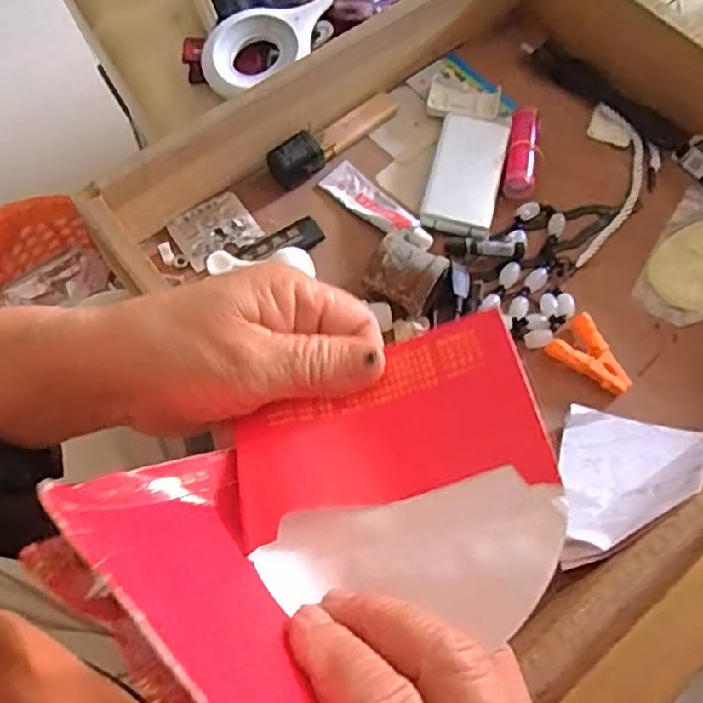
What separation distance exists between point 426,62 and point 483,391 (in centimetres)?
41.8

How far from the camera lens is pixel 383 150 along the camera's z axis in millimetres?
530

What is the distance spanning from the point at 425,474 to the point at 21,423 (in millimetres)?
157

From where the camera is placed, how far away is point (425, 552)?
0.694 feet

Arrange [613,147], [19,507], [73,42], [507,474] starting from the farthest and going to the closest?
[73,42]
[613,147]
[19,507]
[507,474]

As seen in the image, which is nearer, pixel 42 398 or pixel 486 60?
pixel 42 398

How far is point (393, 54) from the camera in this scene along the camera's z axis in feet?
1.715

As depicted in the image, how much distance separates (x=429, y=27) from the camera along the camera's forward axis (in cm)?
53.1

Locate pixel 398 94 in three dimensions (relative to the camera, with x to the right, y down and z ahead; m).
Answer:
(0.039, -0.214, 0.554)

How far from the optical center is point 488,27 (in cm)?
58.5

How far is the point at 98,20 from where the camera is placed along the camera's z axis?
24.18 inches

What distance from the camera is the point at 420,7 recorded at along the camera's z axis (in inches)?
20.07

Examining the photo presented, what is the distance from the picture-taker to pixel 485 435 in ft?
0.737

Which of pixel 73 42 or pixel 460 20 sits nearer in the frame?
pixel 460 20

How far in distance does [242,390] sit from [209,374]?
13 millimetres

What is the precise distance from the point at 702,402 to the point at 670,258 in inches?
4.30

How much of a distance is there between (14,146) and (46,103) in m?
0.168

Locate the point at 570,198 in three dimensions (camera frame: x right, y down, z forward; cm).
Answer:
(16.3, -11.4, 50.8)

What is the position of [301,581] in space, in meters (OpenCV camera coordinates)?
(-0.016, 0.074, 0.218)

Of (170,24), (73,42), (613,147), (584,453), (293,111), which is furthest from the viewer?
(73,42)

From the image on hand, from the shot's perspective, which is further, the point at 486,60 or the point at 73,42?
the point at 73,42

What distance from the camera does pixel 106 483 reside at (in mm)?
208

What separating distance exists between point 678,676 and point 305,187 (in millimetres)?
383
